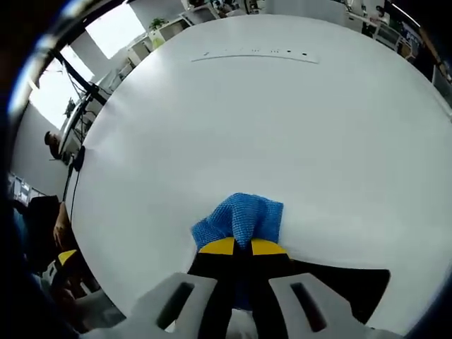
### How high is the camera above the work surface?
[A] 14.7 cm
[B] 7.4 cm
A

